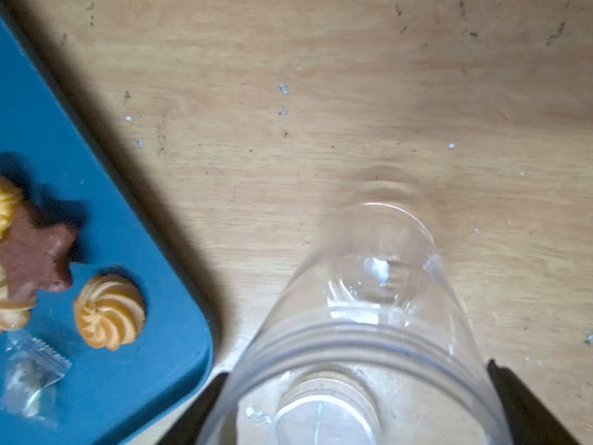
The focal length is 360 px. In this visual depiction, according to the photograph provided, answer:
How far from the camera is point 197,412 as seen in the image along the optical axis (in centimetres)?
8.8

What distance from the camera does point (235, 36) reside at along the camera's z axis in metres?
0.189

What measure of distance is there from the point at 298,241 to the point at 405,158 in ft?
0.236

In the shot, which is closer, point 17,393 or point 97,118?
point 97,118

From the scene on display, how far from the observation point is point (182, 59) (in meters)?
0.200

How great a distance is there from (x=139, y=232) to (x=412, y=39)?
0.182 metres

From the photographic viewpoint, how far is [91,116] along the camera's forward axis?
22.1 centimetres

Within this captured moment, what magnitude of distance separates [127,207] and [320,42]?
132 mm

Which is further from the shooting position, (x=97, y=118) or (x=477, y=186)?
(x=97, y=118)

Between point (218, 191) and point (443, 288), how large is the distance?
13.0cm

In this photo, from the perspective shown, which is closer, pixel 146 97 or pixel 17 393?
pixel 146 97

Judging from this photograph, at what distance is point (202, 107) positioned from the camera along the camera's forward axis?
0.202 m

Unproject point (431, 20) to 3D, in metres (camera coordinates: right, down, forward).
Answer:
(0.066, -0.092, 0.159)

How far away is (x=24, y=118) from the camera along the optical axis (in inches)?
9.22

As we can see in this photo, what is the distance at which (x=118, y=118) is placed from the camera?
217 mm

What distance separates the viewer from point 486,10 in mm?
151

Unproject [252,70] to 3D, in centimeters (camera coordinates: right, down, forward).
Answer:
(-2.2, -7.6, 19.0)
